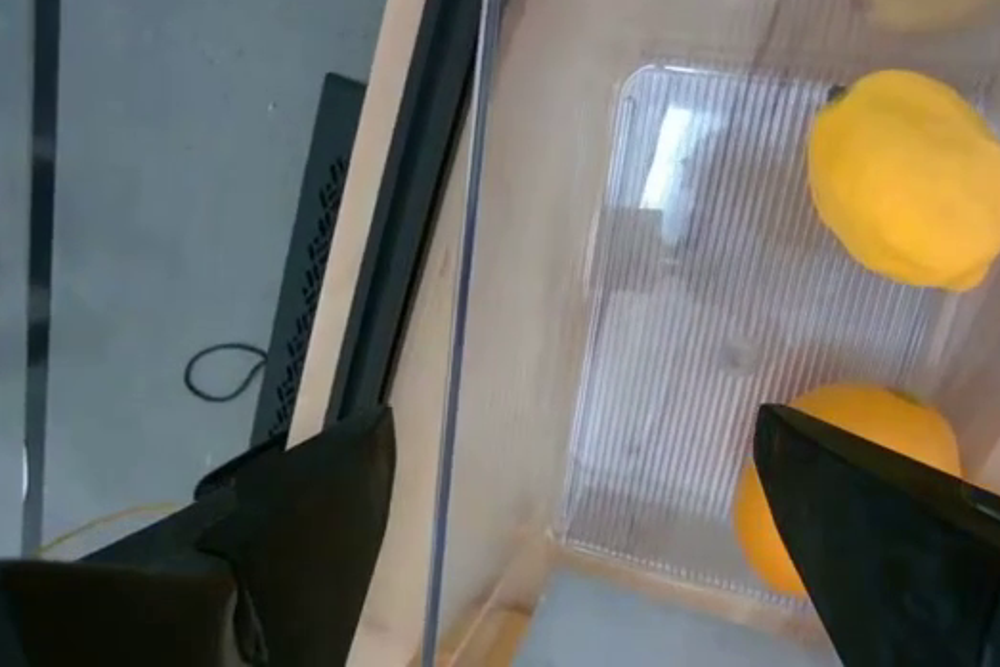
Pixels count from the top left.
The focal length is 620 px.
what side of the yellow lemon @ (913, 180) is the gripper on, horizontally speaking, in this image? left
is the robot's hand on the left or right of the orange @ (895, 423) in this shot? left
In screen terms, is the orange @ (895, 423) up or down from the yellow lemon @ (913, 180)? down
